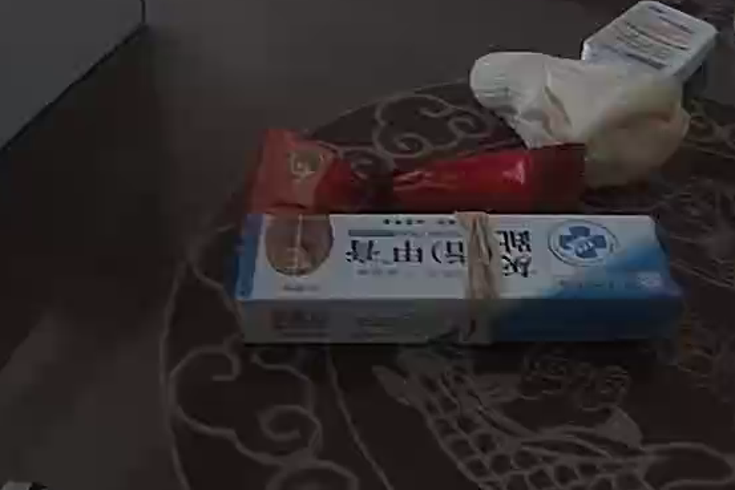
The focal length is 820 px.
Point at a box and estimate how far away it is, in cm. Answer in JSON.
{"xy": [352, 274], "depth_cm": 25.7}
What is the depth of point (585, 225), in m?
0.277
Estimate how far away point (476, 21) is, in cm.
43.6
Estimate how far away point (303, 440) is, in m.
0.238
